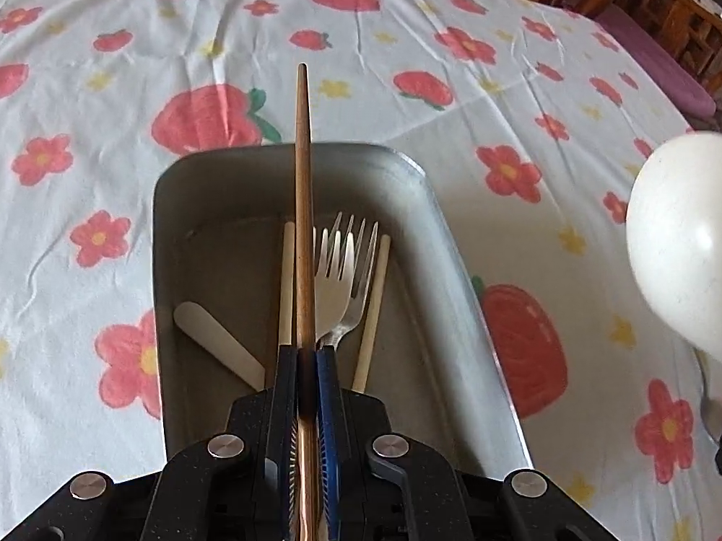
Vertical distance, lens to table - 7.6 in.
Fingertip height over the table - 2.6 in.
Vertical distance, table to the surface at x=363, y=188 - 1.3 in.
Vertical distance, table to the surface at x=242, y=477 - 4.1 in.
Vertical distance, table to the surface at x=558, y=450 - 0.0 in.
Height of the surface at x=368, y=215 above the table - 0.6 in.
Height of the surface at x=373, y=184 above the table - 1.4 in.
